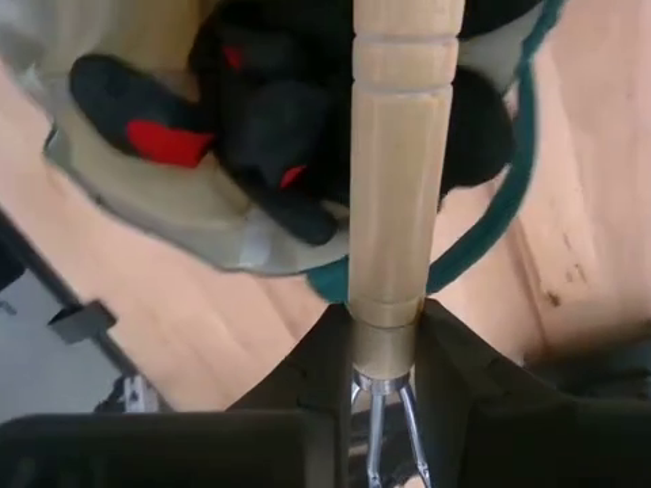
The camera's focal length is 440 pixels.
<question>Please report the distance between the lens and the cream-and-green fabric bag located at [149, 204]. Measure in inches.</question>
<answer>6.0in</answer>
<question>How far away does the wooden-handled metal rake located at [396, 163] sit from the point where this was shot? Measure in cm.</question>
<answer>7.7cm</answer>
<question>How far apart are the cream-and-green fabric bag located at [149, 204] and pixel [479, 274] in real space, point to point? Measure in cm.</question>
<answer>23.6cm</answer>
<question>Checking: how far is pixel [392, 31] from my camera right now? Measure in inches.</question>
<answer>2.6in</answer>
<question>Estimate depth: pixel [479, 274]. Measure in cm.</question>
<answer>31.1cm</answer>
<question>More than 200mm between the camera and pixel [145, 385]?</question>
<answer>yes</answer>
